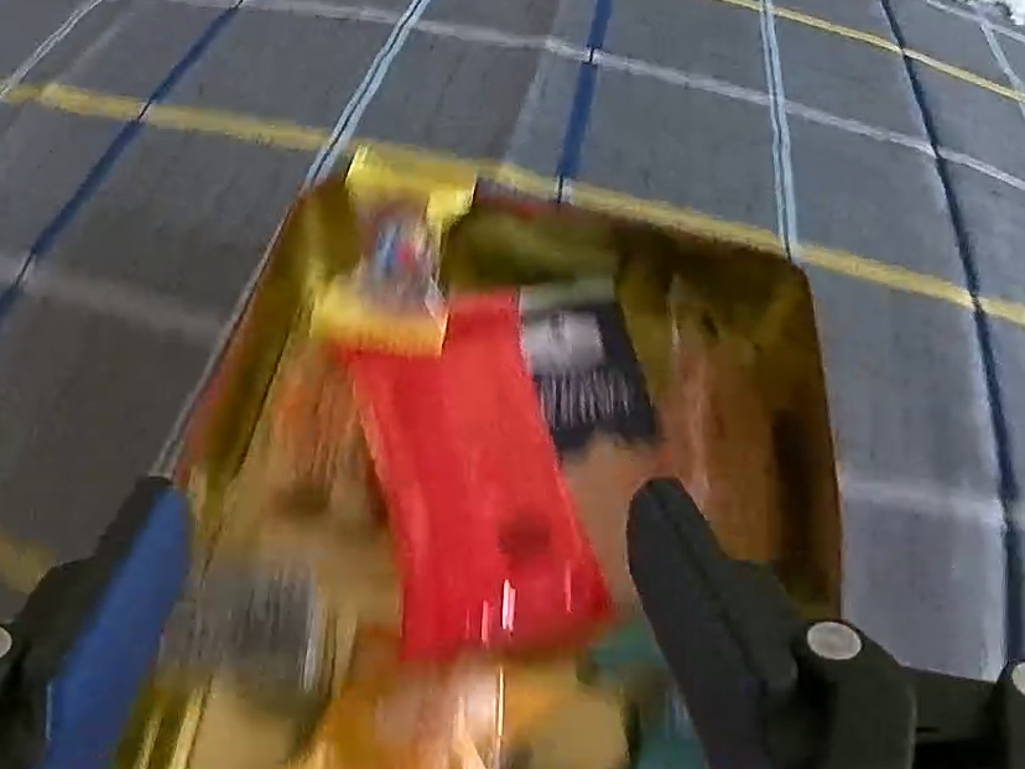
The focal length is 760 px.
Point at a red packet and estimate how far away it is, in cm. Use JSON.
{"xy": [500, 571], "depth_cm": 19.2}
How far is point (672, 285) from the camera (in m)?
0.257
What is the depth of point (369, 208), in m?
0.244
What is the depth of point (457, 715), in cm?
16.4
